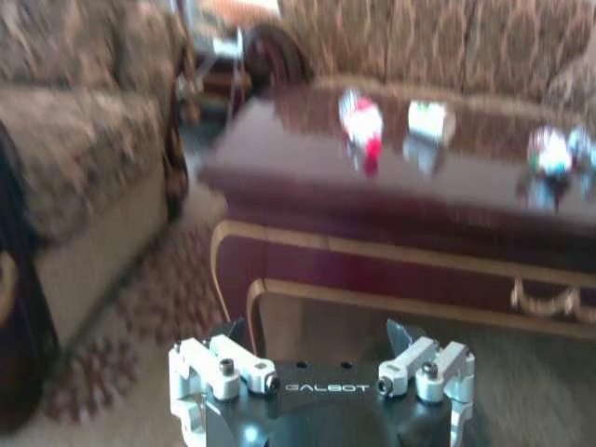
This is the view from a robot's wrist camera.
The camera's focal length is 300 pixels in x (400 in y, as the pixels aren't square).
(1) Tell me the distance from the viewpoint to point (47,49). (Unit: centimetres)
Solution: 100.8
(2) What depth would a depth sensor at the camera report for point (505,87)? (Unit: centimetres)
Solution: 203.0
(3) Find the distance between point (131,55) and the camera. (Unit: centimetres)
Solution: 112.9
(4) I'm trying to tell which is farther from the camera, point (502,208) or point (15,171).
Solution: point (15,171)
